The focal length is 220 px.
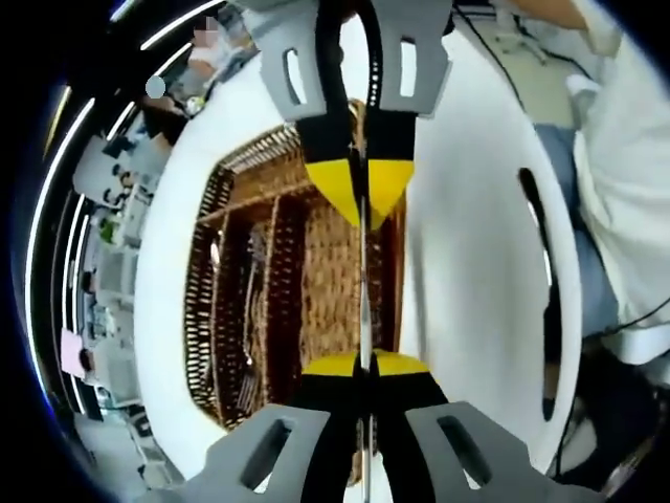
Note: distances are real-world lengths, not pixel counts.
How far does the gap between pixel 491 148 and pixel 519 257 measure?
0.111m

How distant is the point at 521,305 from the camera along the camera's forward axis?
13.7cm

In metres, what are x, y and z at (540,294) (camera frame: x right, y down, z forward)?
(0.153, 0.030, 0.131)

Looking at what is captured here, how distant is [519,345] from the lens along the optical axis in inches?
5.14

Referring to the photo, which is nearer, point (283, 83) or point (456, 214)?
point (283, 83)

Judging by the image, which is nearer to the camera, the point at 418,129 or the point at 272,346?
the point at 272,346

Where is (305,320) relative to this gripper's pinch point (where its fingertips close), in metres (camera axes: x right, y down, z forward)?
(-0.044, 0.009, 0.079)

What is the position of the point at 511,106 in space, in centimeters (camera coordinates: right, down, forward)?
(18.7, -18.0, 16.5)

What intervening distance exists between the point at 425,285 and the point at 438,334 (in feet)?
0.137

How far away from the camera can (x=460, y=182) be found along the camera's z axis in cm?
17.7

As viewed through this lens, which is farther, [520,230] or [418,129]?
[418,129]

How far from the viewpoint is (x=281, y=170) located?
26.5 cm

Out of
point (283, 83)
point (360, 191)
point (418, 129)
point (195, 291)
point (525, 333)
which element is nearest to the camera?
point (283, 83)

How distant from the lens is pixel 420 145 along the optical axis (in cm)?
20.0

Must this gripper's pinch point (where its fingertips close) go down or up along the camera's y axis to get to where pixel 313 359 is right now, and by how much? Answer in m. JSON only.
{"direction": "down", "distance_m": 0.046}

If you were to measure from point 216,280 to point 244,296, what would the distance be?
0.040 meters

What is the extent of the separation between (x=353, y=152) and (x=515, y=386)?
8.08 inches

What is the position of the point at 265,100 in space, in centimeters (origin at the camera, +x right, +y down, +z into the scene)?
(-19.3, -34.4, 36.3)

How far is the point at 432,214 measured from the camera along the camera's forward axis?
182mm

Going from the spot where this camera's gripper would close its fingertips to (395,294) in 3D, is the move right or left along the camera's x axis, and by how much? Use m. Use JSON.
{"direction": "right", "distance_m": 0.036}

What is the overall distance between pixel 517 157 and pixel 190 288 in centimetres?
42.2

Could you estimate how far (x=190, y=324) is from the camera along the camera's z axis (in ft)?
0.768

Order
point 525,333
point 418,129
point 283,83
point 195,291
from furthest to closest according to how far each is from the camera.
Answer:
point 195,291 → point 418,129 → point 525,333 → point 283,83

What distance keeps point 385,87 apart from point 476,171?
5.87 inches

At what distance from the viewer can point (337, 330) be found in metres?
0.189

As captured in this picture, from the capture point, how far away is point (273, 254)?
18.7 centimetres

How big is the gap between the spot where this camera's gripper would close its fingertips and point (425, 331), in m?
0.073
